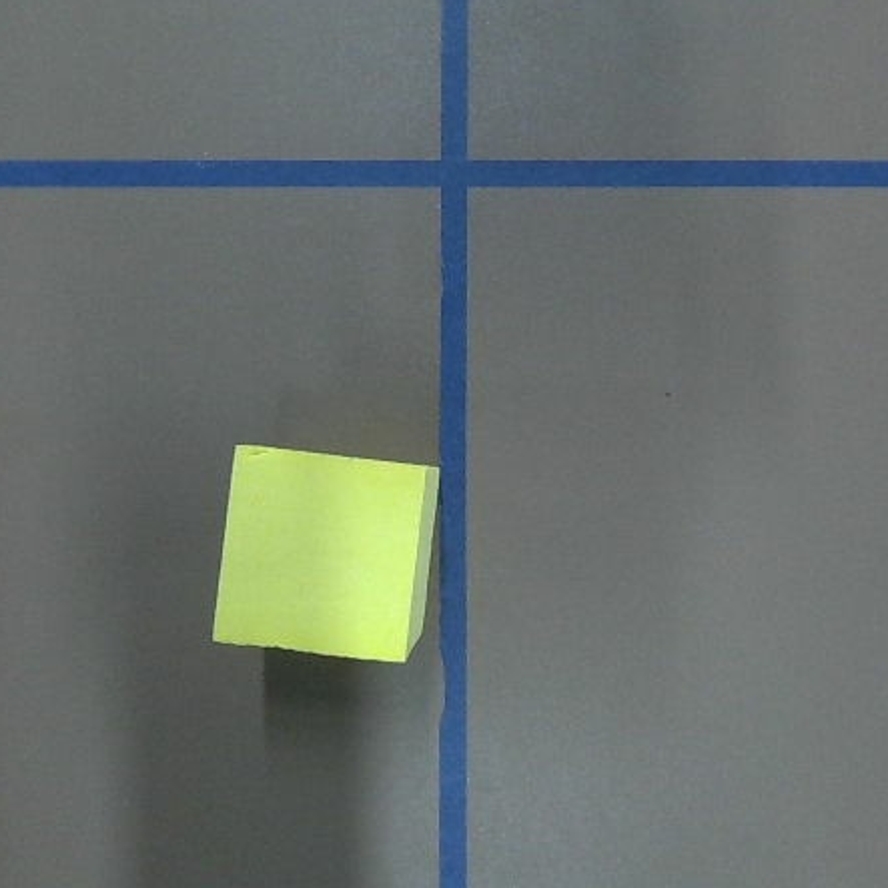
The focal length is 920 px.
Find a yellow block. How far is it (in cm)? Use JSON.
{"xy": [327, 542], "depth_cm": 28.8}
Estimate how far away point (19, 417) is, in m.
0.347
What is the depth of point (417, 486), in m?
0.289
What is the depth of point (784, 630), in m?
0.351
